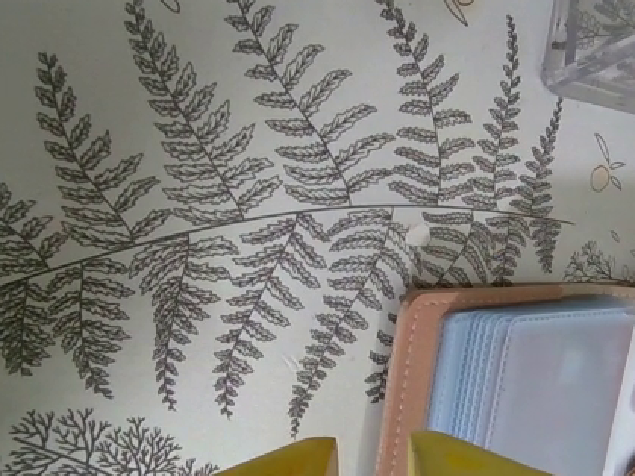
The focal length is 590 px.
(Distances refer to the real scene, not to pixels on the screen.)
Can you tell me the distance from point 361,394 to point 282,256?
4.3cm

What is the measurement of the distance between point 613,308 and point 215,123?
120 millimetres

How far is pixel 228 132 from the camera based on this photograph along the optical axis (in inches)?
4.56

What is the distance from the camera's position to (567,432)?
0.16 meters

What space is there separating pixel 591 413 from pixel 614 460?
1.42 inches

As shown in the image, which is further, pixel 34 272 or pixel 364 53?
pixel 364 53

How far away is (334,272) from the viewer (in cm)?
13.3

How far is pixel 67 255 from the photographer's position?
0.11m

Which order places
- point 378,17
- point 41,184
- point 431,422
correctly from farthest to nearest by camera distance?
point 431,422 > point 378,17 > point 41,184

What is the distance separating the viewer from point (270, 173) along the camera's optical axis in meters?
0.12

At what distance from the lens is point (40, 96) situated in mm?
100

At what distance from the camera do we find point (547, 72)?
0.497 feet

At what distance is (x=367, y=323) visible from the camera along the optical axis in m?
0.14

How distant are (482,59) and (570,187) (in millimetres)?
49

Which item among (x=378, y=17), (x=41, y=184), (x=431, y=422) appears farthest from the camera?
(x=431, y=422)

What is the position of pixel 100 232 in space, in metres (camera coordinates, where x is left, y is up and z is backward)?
(0.039, 0.001, -0.109)

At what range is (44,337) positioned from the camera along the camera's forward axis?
4.23 inches

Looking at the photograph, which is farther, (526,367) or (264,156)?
(526,367)

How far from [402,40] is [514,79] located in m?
0.04

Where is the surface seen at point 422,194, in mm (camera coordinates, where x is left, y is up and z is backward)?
(-25, 10, -140)

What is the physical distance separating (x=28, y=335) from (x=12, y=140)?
0.03 metres

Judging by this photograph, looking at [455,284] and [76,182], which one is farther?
[455,284]

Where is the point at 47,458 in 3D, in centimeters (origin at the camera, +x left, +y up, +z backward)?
(5.0, -4.1, -11.2)
